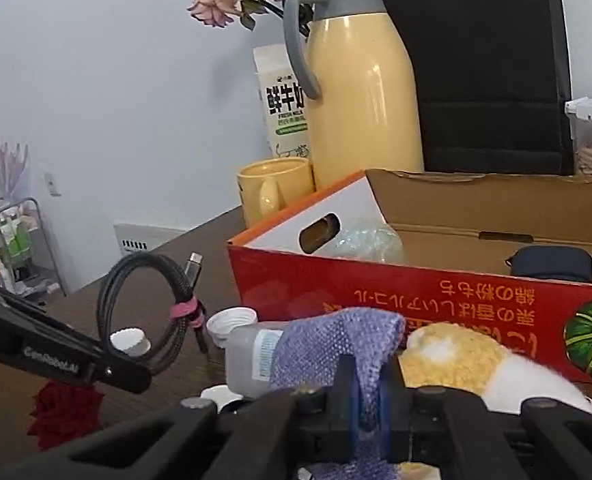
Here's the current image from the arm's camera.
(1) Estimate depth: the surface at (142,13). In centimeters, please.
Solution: About 109.7 cm
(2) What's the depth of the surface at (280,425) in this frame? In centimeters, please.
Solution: About 8.3 cm
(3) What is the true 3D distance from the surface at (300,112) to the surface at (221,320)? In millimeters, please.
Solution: About 409 mm
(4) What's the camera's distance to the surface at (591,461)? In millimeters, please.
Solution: About 59 mm
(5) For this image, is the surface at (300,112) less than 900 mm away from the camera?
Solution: Yes
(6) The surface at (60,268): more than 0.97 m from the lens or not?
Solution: Yes
